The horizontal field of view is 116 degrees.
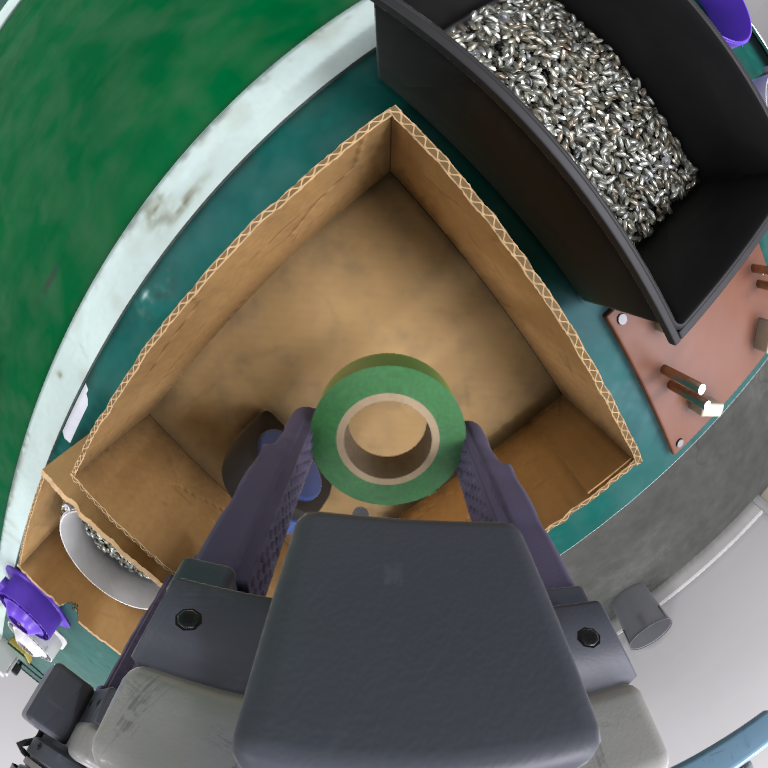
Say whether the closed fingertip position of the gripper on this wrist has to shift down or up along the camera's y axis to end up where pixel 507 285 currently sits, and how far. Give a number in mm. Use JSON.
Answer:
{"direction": "up", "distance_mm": 70}

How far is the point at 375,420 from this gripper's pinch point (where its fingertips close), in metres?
0.095

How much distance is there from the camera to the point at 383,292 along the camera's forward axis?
233 millimetres

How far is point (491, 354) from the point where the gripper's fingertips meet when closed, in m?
0.113

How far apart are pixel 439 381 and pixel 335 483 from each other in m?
0.060

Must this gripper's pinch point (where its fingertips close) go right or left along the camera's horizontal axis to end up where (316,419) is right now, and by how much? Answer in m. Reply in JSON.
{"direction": "left", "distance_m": 0.027}

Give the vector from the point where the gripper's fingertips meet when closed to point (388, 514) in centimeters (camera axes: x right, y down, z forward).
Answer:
(0.2, 8.2, 12.1)

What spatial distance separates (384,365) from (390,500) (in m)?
0.059

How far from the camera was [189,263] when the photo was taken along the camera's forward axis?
0.750 ft

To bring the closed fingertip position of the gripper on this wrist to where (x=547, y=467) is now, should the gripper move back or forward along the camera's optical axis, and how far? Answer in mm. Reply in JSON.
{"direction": "forward", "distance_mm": 46}

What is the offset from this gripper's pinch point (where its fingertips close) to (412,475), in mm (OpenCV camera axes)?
(11, 17, -15)

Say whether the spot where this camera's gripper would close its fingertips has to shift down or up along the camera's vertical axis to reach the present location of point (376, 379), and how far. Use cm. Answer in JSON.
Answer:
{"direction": "up", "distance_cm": 2.3}

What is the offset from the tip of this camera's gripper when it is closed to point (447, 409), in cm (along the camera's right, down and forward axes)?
(2.3, -1.1, -2.4)

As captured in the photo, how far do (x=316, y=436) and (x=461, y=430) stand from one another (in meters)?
0.057

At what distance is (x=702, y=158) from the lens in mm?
174

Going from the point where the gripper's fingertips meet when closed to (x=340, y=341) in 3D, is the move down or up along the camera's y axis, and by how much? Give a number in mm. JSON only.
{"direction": "up", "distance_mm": 49}

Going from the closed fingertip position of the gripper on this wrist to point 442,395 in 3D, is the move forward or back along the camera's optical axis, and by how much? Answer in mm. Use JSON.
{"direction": "back", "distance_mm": 26}

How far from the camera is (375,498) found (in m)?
0.156

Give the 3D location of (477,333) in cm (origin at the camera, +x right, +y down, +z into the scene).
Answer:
(6.1, -3.3, 24.1)

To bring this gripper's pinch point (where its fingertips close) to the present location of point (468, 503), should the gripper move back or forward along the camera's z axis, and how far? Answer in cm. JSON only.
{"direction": "back", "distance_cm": 3.8}
